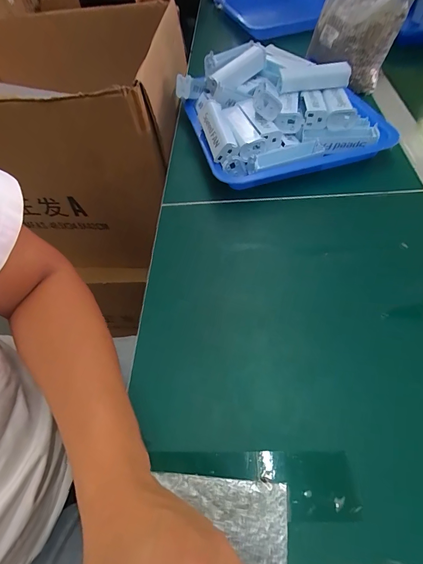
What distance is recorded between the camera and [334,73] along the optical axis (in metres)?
0.46

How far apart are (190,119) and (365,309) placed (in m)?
0.39

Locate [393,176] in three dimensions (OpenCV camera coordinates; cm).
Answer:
(24.5, -14.3, 42.1)

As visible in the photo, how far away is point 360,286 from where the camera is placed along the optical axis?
0.34 m

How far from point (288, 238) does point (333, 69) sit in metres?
0.29

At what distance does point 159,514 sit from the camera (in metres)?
0.18

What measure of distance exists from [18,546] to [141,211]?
0.49m

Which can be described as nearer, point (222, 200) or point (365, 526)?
point (365, 526)

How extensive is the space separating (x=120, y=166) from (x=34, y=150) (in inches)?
5.32

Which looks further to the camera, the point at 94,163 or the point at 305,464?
the point at 94,163

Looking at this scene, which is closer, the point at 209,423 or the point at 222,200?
the point at 209,423

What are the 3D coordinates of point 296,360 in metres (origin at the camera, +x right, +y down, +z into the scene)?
(0.085, 0.079, 0.312)

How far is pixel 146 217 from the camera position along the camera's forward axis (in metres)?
0.60

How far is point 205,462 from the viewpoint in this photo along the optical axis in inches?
9.77

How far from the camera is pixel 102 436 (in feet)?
0.74

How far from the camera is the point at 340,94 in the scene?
0.47 metres

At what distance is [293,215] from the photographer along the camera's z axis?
0.41 m

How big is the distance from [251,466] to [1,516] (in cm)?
20.5

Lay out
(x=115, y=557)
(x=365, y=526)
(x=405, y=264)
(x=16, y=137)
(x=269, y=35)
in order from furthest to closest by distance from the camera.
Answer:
1. (x=269, y=35)
2. (x=16, y=137)
3. (x=405, y=264)
4. (x=365, y=526)
5. (x=115, y=557)

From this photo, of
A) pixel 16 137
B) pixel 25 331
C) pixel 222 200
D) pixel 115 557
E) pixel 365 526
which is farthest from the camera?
pixel 16 137

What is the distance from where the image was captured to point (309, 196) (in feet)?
1.37

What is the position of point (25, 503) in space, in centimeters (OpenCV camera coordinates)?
(-16.2, 19.4, 27.2)

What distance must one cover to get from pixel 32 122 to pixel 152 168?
0.19 meters
